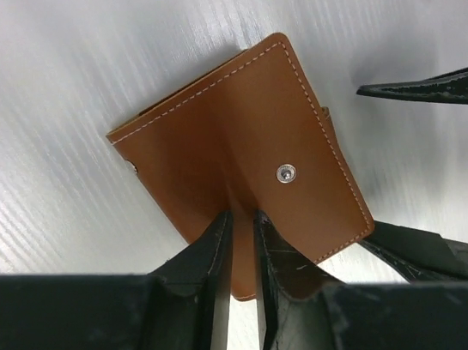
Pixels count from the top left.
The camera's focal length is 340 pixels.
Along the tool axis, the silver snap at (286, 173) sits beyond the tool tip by 15 millimeters.
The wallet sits 35 millimeters from the gripper's fingertips.
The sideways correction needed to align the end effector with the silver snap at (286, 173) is 19 millimeters to the right.
